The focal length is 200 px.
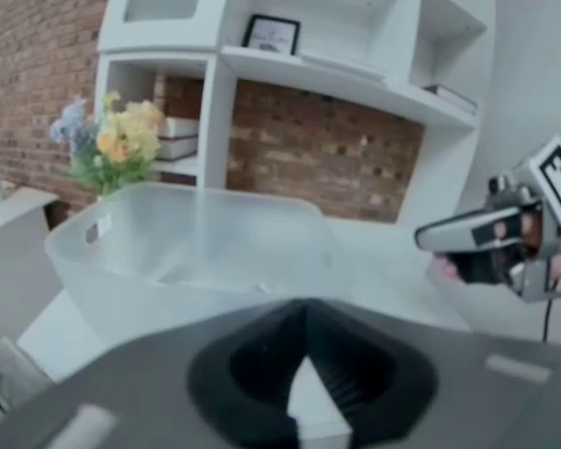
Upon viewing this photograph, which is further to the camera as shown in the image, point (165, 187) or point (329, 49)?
point (329, 49)

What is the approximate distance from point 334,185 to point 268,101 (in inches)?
15.81

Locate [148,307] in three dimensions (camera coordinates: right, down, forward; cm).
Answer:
(-13.2, 8.4, 18.5)

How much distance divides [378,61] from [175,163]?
59.4cm

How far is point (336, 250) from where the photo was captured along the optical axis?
27.0 cm

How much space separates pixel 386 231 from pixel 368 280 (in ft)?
0.99

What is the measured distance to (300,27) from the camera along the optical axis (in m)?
0.46

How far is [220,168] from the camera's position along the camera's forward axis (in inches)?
22.73

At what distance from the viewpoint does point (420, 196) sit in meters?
0.65

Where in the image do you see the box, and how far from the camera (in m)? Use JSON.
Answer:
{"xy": [193, 246], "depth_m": 0.435}

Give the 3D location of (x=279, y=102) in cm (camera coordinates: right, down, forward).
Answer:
(-1.2, -42.0, 63.0)

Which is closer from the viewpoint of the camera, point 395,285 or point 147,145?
point 147,145

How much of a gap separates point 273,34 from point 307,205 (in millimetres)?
531

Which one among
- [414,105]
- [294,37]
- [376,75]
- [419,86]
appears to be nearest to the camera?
[376,75]

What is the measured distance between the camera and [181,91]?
60.7 centimetres

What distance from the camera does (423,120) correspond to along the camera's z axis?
0.54m

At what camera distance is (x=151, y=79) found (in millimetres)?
474

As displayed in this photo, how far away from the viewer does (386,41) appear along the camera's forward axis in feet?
1.19
